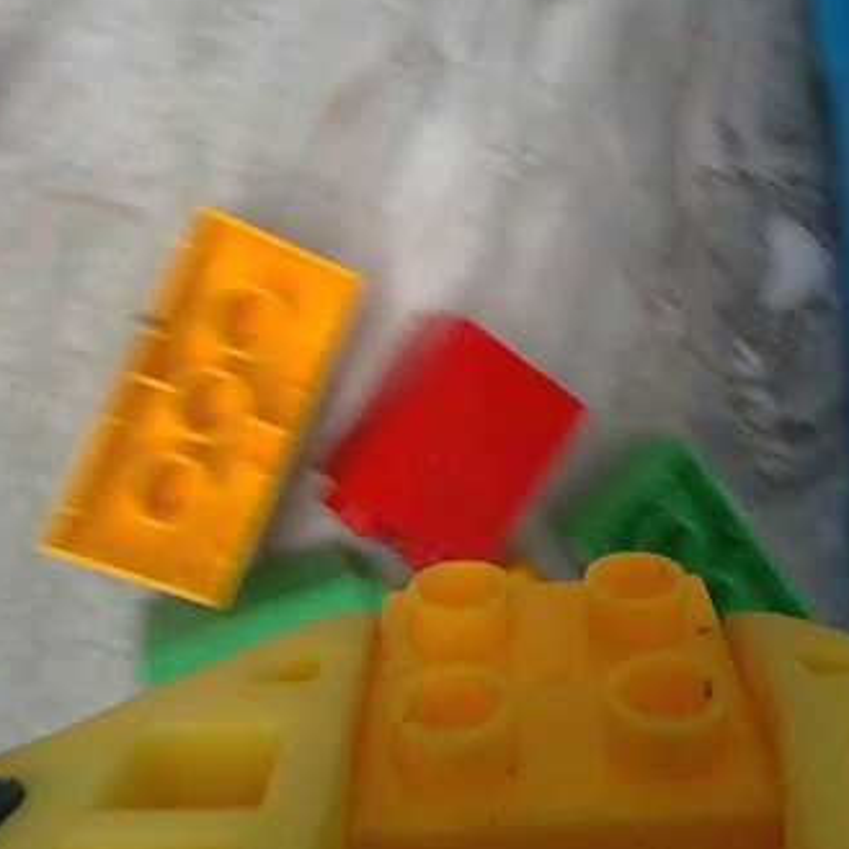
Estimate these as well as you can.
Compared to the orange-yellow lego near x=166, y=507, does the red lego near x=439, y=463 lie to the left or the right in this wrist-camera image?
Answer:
right
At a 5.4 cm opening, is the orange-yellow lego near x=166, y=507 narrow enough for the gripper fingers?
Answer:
yes
